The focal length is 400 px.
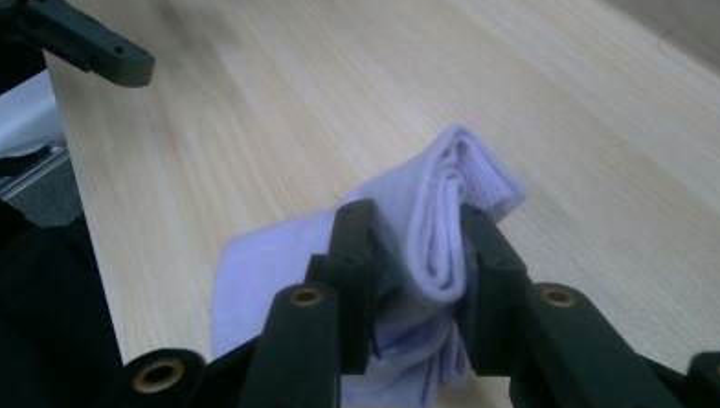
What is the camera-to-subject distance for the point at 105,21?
24.1cm

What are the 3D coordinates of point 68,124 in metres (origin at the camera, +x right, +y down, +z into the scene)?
(-0.152, -0.042, 0.211)

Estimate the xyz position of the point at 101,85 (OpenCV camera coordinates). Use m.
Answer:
(-0.139, -0.064, 0.217)

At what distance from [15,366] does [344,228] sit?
24.8 cm

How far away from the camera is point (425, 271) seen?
76 mm

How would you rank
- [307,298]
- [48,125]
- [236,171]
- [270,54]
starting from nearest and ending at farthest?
[307,298] < [236,171] < [270,54] < [48,125]

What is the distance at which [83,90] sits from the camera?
21.9 centimetres

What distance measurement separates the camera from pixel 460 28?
17.2cm

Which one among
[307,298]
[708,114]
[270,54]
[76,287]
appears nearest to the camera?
[307,298]

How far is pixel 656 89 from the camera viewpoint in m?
0.138

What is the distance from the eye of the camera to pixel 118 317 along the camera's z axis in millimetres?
156

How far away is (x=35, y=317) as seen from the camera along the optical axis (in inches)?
9.72

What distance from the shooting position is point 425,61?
169mm

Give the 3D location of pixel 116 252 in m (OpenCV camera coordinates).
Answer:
(-0.102, 0.020, 0.169)

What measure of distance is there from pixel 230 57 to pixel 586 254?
0.592 ft

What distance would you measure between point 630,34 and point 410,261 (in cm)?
14.1

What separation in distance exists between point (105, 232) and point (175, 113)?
2.50 inches

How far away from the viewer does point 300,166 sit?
0.164 meters

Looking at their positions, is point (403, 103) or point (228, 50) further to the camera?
point (228, 50)

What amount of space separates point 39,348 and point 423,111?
0.837 ft

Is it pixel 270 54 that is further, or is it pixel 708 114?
pixel 270 54

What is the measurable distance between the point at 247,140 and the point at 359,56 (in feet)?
0.206

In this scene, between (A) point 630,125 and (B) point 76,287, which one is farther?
(B) point 76,287
